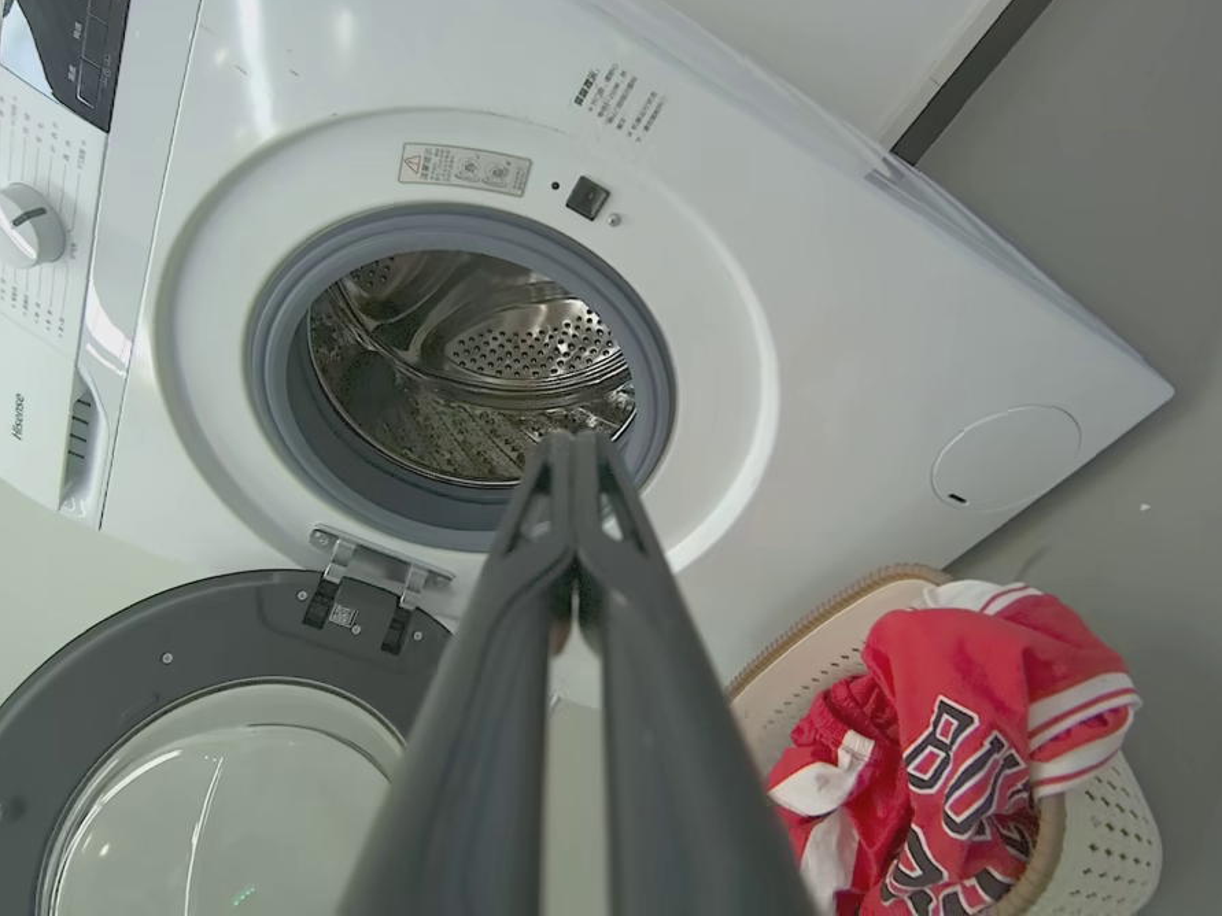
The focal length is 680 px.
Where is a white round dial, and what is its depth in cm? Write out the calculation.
Position in the image: (29, 225)
Edges: (12, 184), (37, 264)
Size in the image = sqrt((37 - 12)^2 + (264 - 184)^2) = 84 px
Actual size ≈ 5.3 cm
Depth = focal length * actual size / size in the image = 680 * 5.3 / 84 = 42.9 cm
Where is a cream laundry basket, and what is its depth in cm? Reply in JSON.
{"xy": [1091, 876], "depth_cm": 35.6}
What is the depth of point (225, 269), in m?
0.477
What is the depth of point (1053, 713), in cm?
35.2
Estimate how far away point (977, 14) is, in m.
0.863
